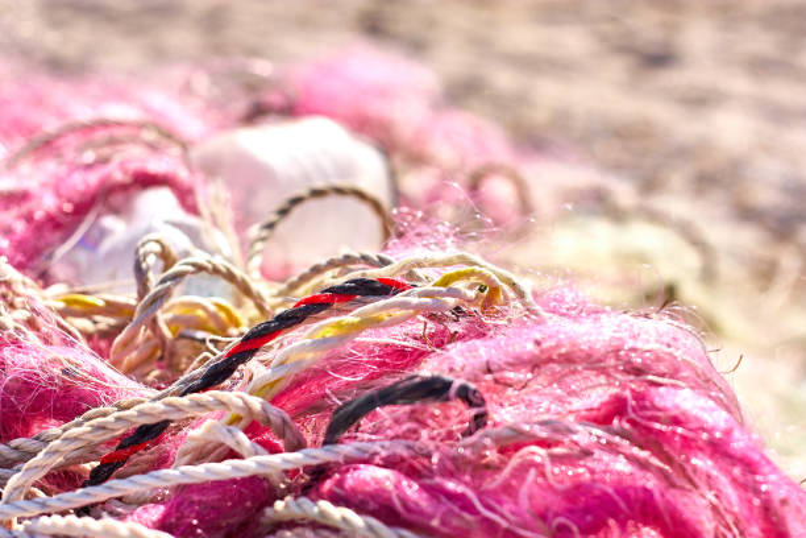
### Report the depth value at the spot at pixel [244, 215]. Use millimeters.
983 mm

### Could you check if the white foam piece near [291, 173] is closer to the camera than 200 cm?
yes

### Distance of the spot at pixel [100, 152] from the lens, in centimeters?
88.4 cm

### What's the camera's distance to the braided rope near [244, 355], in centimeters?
62.6 cm

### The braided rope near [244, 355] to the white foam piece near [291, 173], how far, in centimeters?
39.7 cm

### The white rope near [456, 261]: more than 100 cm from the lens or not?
no

